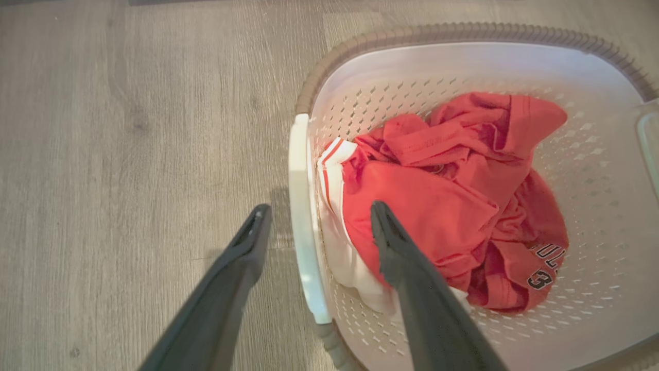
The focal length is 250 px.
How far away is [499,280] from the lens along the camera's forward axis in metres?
0.231

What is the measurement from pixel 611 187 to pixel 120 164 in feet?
1.658

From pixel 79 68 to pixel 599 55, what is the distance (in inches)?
21.87

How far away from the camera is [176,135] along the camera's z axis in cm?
30.1

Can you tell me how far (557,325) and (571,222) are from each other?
11.6 cm

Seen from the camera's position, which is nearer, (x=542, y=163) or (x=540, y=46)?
(x=540, y=46)

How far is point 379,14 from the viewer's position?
37.0 cm

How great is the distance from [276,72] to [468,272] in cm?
32.2

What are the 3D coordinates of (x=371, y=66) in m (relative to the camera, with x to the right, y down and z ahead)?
(0.033, -0.087, 0.195)

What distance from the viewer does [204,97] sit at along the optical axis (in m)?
0.316

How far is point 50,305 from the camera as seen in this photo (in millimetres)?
249

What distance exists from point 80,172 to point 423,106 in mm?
392

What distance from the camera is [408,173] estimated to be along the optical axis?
0.821 ft

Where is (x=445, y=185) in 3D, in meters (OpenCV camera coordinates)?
(0.115, 0.008, 0.248)

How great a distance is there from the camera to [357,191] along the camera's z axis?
0.240 metres

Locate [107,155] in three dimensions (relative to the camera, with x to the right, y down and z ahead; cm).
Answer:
(-25.9, -2.6, 28.9)

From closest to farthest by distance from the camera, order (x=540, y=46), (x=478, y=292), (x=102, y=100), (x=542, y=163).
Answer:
(x=540, y=46), (x=478, y=292), (x=542, y=163), (x=102, y=100)

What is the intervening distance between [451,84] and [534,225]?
0.182 m

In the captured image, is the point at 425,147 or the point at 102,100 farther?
the point at 102,100

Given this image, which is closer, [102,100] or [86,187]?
[86,187]

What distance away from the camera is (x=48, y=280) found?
0.832ft

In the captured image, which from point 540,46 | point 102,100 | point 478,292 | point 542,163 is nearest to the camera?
point 540,46

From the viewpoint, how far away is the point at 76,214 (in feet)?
0.890
